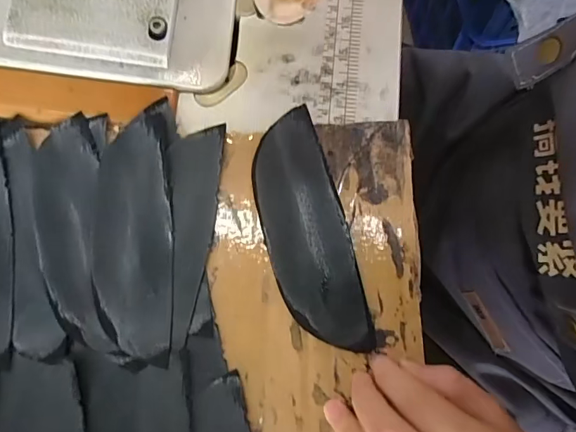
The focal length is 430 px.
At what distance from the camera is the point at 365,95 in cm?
29.6

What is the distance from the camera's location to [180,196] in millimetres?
275

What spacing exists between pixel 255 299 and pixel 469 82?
0.350 metres

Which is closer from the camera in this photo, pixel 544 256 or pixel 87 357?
pixel 87 357

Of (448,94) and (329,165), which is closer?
(329,165)

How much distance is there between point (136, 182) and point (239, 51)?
4.56 inches

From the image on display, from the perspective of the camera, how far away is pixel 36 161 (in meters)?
0.282

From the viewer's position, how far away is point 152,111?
0.940ft

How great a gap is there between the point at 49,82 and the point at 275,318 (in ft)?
0.700

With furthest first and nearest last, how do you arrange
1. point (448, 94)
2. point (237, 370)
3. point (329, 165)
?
point (448, 94) → point (329, 165) → point (237, 370)

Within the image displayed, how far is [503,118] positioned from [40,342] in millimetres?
400

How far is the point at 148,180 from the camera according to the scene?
27.7cm

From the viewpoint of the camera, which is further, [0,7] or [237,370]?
[0,7]

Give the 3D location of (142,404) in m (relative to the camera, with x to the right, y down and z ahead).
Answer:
(-0.082, 0.106, 0.243)

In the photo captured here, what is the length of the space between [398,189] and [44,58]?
24.3 cm

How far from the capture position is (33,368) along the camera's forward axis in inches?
9.84

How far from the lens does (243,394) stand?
0.245 meters

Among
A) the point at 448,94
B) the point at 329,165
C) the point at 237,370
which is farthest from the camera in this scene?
the point at 448,94

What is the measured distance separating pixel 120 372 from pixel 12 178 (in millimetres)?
140

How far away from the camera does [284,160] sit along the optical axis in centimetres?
27.2

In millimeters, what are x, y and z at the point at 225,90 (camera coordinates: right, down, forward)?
(-42, -86, 302)

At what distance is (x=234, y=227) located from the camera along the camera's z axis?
270 millimetres

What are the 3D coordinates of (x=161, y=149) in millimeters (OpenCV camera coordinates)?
(-80, -42, 280)
